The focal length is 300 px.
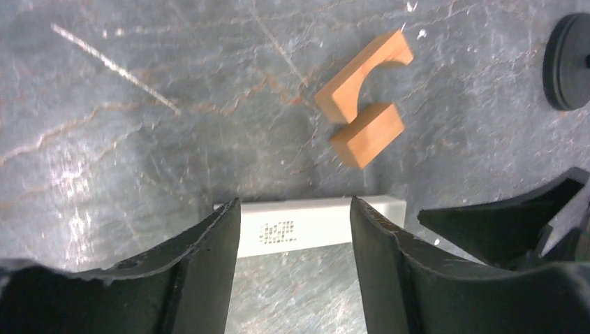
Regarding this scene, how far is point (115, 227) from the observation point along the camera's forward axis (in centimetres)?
17.5

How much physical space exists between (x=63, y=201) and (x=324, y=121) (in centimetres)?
16.9

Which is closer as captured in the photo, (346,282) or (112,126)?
(112,126)

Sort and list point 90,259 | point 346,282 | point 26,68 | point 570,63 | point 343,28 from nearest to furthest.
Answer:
1. point 26,68
2. point 90,259
3. point 343,28
4. point 346,282
5. point 570,63

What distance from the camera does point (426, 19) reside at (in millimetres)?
256

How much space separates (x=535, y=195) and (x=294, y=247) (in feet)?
0.548

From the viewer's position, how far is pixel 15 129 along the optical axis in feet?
0.489

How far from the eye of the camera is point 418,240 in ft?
0.308

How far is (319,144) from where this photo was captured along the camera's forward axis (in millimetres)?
227

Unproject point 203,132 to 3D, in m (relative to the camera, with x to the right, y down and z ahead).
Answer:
(-0.057, -0.022, 0.189)

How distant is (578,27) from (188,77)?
1.429 ft

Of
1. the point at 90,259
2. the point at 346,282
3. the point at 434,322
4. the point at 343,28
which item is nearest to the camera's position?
the point at 434,322

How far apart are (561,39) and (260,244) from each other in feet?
1.336

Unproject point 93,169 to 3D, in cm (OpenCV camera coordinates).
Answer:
(-11.1, 0.1, 16.6)

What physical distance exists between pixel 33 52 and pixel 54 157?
0.052m

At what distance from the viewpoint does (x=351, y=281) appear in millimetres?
264

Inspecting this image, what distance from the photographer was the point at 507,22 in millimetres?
306

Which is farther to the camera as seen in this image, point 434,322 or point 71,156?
point 71,156

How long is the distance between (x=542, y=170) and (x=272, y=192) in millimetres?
383

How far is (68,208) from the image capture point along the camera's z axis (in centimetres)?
16.4

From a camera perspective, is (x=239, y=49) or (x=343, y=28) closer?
(x=239, y=49)

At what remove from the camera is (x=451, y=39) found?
27.3 centimetres

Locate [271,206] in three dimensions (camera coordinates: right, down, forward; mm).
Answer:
(-16, 26, 201)
